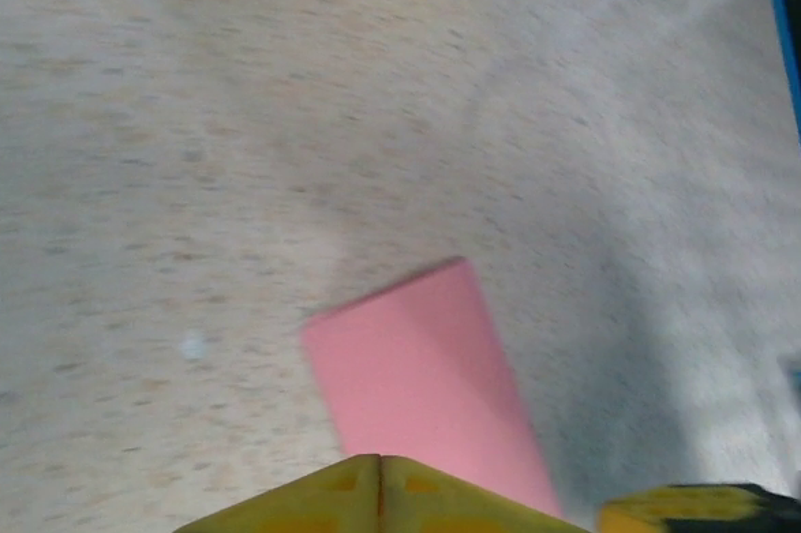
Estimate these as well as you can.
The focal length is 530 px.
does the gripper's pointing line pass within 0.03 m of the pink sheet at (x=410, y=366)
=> nope
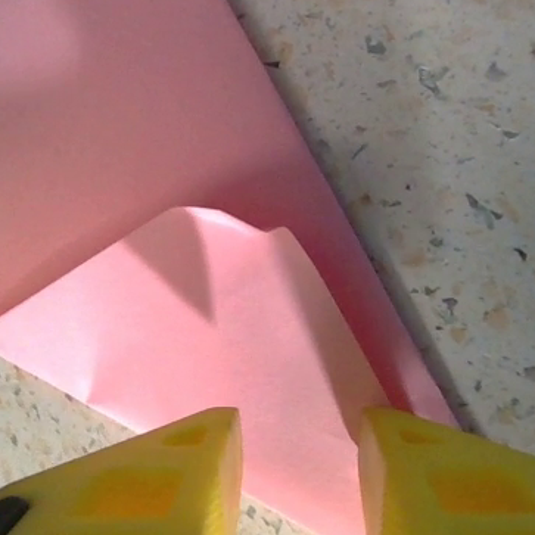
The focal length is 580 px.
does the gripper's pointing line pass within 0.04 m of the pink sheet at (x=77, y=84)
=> nope
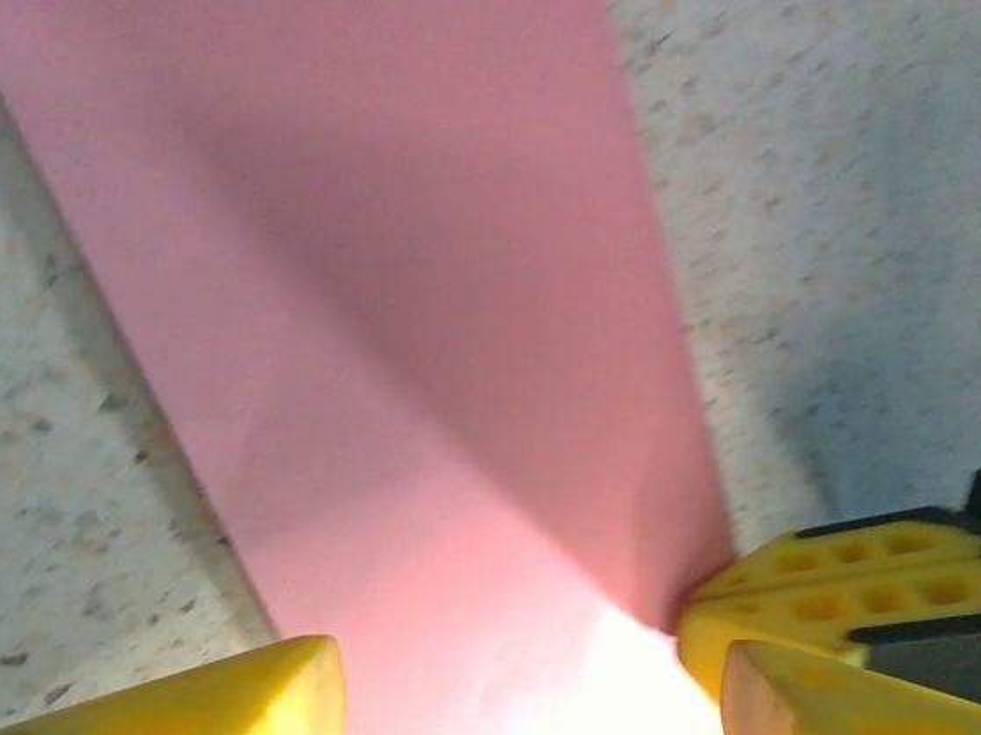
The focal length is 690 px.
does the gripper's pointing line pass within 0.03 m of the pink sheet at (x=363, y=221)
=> nope
